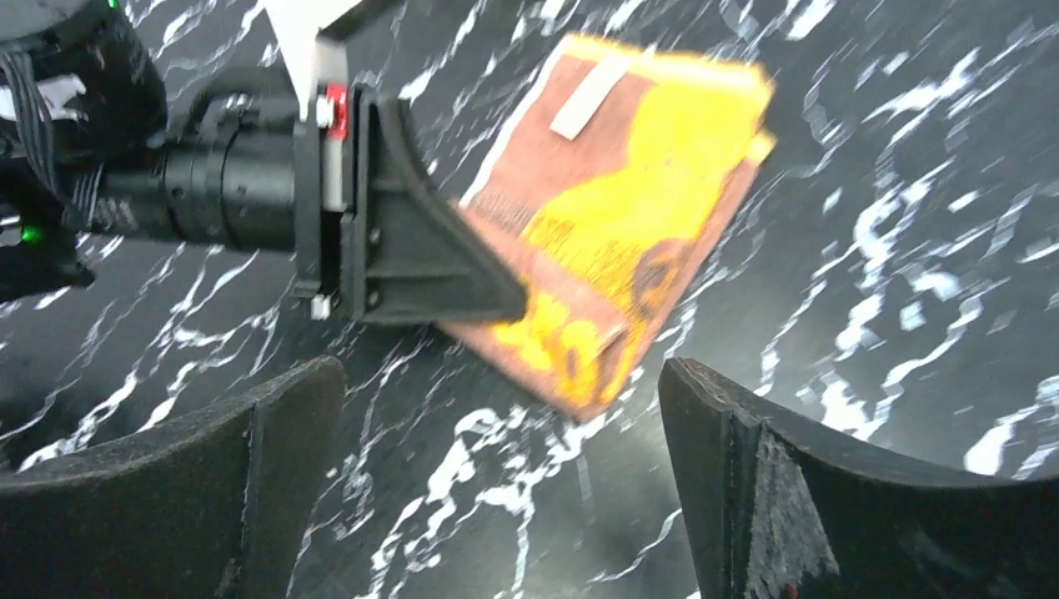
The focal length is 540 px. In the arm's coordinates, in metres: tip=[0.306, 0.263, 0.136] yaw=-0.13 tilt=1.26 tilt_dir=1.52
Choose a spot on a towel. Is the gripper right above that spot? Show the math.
Towel: pixel (601, 200)
Where the gripper would land: (571, 431)
Error right in the image ≈ 0.024 m
Error up in the image ≈ 0.117 m
Image right, in the arm's axes = (cos(yaw), sin(yaw)) = (cos(-0.13), sin(-0.13)) = (0.992, -0.130)
Image up, in the arm's axes = (-sin(yaw), cos(yaw)) = (0.130, 0.992)
Move = error right · image right + error up · image up = 0.024 · (0.992, -0.130) + 0.117 · (0.130, 0.992) = (0.039, 0.113) m
New position = tip + move = (0.306, 0.263) + (0.039, 0.113) = (0.345, 0.376) m
Distance to move = √(0.039² + 0.113²) = 0.120 m
Lined up (within 0.02 m)? 0.120 ≥ 0.02, so no
